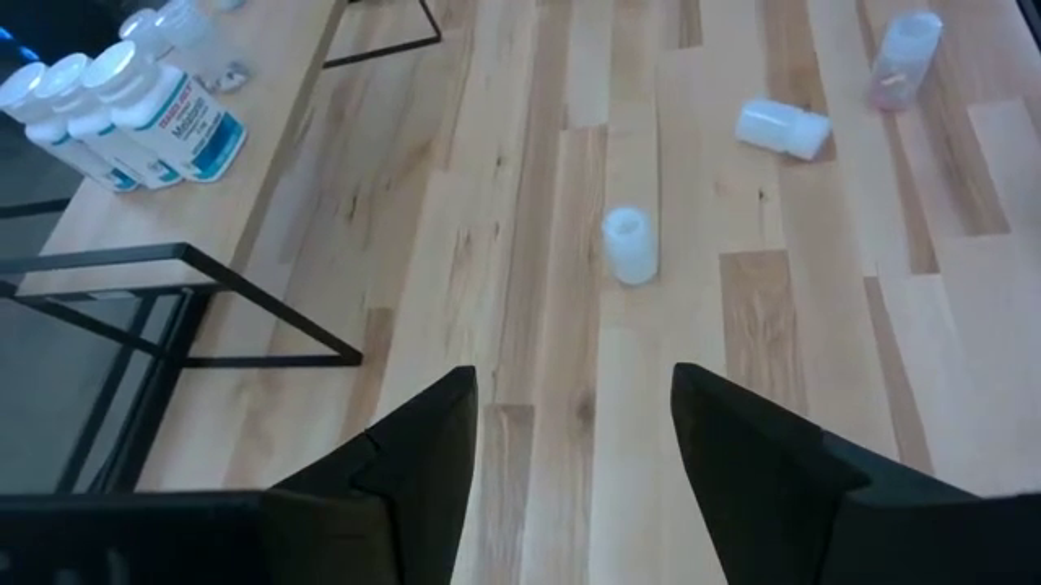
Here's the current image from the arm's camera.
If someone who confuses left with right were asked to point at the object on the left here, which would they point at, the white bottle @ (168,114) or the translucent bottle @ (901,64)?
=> the translucent bottle
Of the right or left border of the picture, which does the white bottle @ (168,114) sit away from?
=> right
